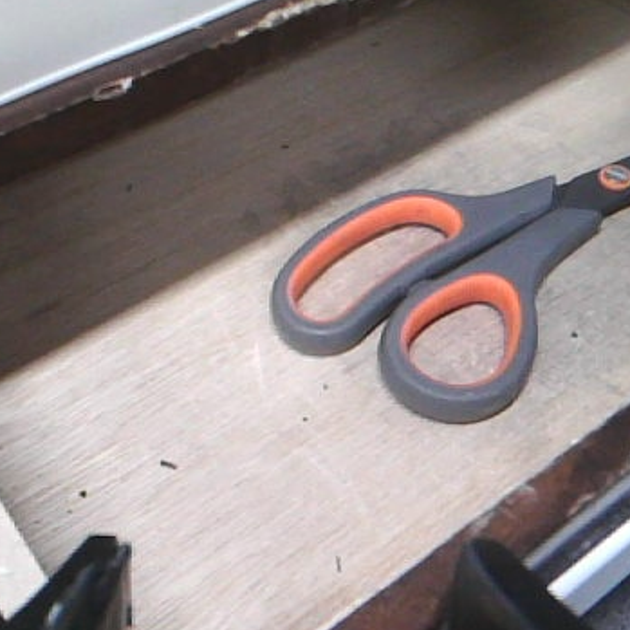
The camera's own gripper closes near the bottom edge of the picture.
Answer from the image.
<question>Which direction and how far sideways to align the fingertips with the drawer seen at (x=165, y=473)? Round it. Write numbers in words.</question>
<answer>Left three centimetres.</answer>
<question>how much further does the gripper need to advance to be level with the drawer seen at (x=165, y=473)
Round it. Write numbers in words.</question>
<answer>Eleven centimetres.</answer>
